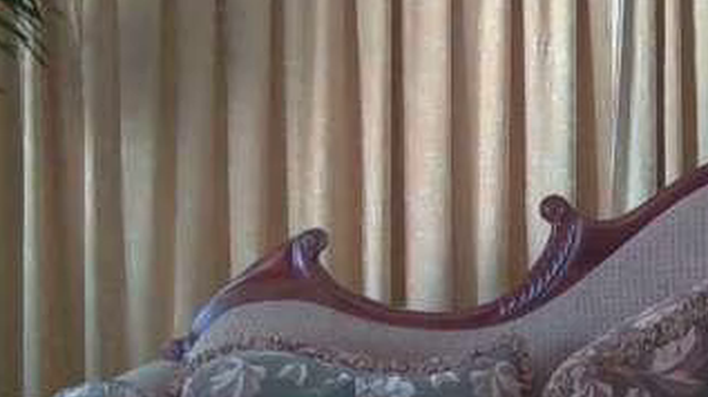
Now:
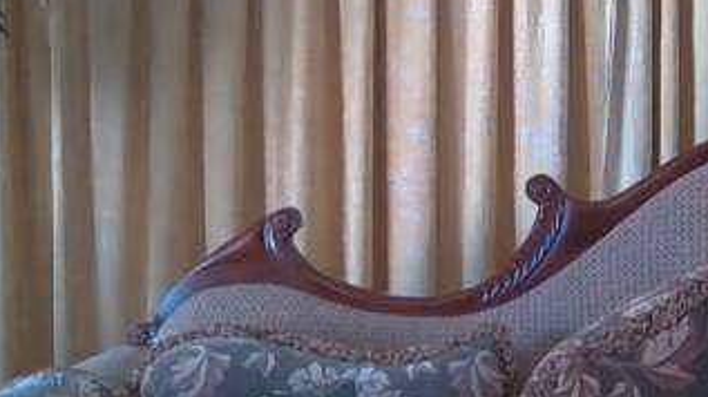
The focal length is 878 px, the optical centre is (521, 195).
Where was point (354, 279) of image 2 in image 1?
[374, 296]
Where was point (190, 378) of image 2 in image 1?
[229, 388]
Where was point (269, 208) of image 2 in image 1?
[292, 229]
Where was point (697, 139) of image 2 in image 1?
[700, 160]
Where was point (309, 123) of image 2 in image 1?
[330, 148]
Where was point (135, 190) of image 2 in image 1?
[163, 213]
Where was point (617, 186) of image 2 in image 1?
[625, 205]
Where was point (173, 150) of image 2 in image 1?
[199, 174]
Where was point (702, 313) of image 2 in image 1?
out of view
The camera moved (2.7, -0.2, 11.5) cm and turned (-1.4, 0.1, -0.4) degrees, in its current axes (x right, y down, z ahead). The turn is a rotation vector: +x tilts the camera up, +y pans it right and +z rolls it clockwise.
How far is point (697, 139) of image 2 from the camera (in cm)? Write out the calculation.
Match in image 1: (700, 160)
Lens distortion: small
Without the rotation = (700, 160) rotated by (1.4, -0.1, 0.4) degrees = (699, 140)
Parallax in x = 699 - 697 = 2 px, too small to triangulate
Depth by eye ≈ 235.4 cm
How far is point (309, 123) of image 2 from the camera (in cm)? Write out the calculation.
Match in image 1: (330, 148)
Lens distortion: small
Without the rotation = (330, 148) rotated by (1.4, -0.1, 0.4) degrees = (328, 125)
Parallax in x = 328 - 309 = 19 px
Pixels from centre = 328 - 521 = -193 px
Depth = (focal length × move right - pixels from centre × move ahead) / parallax = (878 × 2.7 - (-193) × 11.5) / 19 = (2370.6 - (-2219.5)) / 19 = 4590.1 / 19 = 241.6 cm
